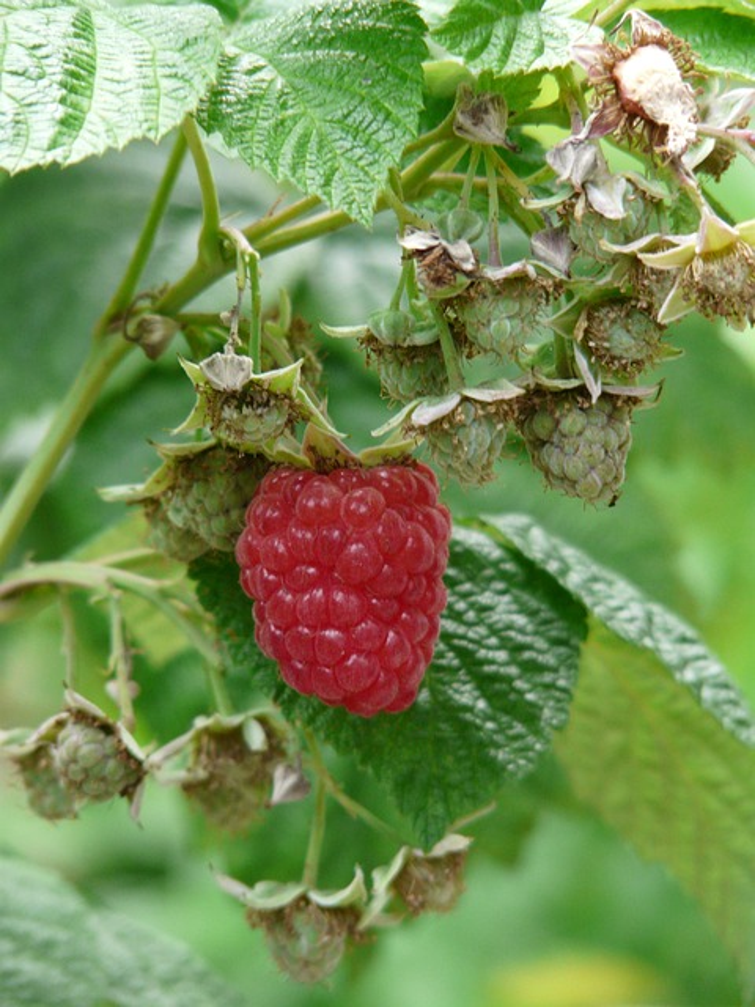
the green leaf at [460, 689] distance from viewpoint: 23.0 cm
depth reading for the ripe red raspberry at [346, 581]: 20.7 cm
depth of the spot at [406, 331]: 19.8 cm
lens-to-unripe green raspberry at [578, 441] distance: 19.4 cm
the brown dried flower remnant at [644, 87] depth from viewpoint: 18.7 cm
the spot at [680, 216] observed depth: 20.2 cm
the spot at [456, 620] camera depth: 23.5 cm
